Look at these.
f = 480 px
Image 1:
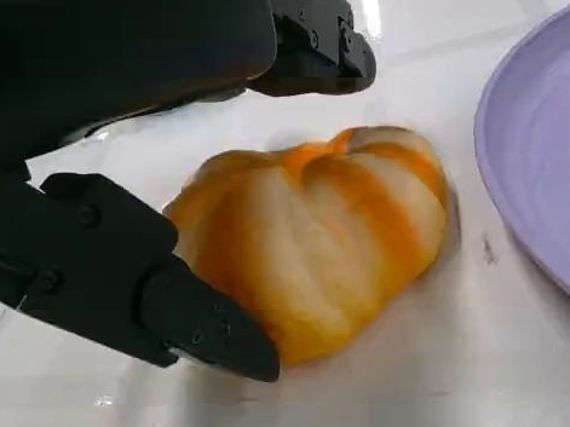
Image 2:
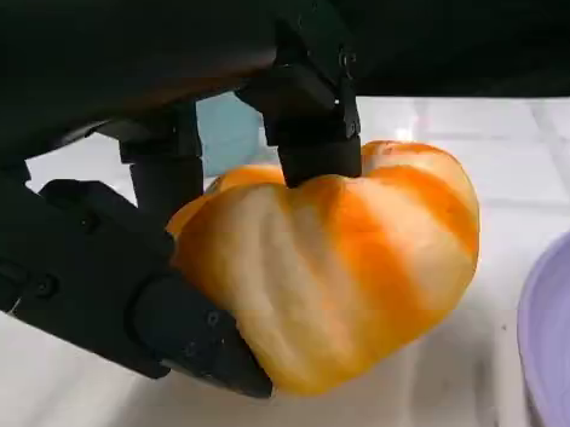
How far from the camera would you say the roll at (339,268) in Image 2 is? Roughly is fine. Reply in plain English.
It's 12 cm away.
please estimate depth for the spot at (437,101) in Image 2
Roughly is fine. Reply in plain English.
Around 40 cm.
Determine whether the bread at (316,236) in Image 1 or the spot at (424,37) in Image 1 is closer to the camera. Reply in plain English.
The bread at (316,236) in Image 1 is closest.
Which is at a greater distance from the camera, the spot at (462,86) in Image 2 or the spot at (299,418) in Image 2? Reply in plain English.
The spot at (462,86) in Image 2, I'd say.
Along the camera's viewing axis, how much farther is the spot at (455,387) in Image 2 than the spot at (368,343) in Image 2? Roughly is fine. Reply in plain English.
The spot at (455,387) in Image 2 is farther by 4 cm.
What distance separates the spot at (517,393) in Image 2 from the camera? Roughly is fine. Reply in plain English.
16 cm, roughly.
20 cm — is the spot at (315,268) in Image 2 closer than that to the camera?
yep
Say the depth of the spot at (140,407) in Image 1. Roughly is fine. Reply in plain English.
Close to 16 cm.
